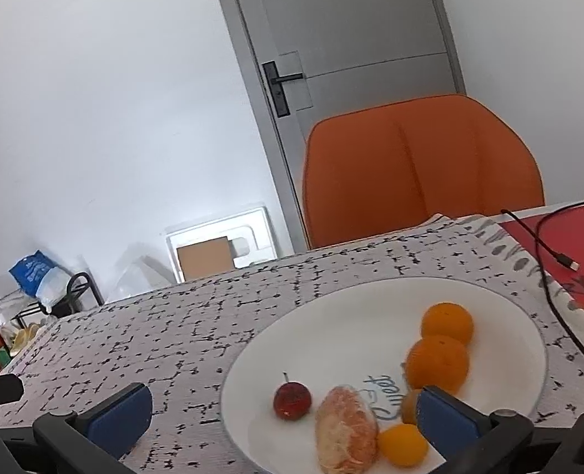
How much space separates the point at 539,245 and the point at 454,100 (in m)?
0.50

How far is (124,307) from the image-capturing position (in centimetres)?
55.2

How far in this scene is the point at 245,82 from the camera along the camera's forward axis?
5.310ft

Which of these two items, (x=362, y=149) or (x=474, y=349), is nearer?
(x=474, y=349)

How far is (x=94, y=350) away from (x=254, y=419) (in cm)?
29.5

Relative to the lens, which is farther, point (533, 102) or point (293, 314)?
point (533, 102)

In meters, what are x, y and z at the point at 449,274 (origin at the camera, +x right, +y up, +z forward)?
(0.156, -0.035, 0.390)

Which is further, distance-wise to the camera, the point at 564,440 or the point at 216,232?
the point at 216,232

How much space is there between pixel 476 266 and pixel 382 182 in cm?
40.2

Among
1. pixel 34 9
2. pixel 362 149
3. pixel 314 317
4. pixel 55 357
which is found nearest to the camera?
pixel 314 317

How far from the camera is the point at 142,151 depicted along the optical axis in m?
1.72

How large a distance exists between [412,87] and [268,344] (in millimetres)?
1576

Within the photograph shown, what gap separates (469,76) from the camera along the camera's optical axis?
149.8cm

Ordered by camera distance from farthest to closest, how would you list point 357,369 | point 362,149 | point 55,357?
1. point 362,149
2. point 55,357
3. point 357,369

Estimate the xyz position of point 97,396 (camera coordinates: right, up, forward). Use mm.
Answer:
(-183, -145, 338)

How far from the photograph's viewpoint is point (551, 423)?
0.19 metres

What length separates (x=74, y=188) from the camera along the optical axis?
1.78 m

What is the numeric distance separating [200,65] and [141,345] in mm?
1470

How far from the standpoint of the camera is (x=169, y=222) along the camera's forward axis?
1.82m

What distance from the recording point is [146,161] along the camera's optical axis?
173.9 centimetres

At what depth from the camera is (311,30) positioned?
1547 mm

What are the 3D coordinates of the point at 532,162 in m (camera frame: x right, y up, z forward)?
(0.464, 0.157, 0.703)

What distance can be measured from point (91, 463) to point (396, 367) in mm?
251
